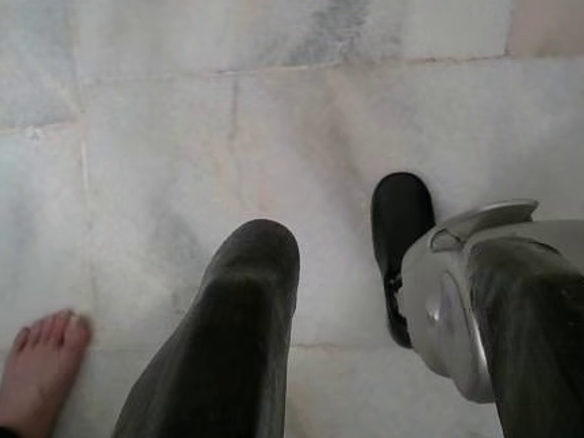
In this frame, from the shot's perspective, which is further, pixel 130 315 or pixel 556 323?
pixel 130 315

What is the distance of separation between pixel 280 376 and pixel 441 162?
0.555 metres

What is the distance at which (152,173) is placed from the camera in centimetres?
65.2

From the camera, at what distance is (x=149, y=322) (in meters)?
0.667

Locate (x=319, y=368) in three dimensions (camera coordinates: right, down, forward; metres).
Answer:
(0.033, 0.174, 0.636)

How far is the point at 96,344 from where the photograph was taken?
68.2 centimetres

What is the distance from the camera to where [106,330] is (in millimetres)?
678

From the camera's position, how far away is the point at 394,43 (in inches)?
23.36

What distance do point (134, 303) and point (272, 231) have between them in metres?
0.613

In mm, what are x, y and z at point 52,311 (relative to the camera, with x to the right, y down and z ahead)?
(-289, 112, 689)

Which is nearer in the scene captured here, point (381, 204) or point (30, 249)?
point (381, 204)

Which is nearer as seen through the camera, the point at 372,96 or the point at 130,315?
the point at 372,96

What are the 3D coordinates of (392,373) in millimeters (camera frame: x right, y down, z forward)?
(116, 178, 621)

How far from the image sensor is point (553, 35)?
1.849 feet

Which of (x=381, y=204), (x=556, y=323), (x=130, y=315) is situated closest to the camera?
(x=556, y=323)

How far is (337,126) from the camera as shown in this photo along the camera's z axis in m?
0.611

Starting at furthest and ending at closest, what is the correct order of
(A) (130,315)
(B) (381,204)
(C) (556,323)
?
(A) (130,315)
(B) (381,204)
(C) (556,323)

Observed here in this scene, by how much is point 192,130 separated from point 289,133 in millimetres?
113

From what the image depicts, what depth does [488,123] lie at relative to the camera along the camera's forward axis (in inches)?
22.90

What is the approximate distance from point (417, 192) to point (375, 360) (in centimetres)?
19.9

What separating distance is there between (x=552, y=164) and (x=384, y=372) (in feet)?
0.985

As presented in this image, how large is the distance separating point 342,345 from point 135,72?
0.394 m

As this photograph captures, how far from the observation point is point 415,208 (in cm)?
58.1
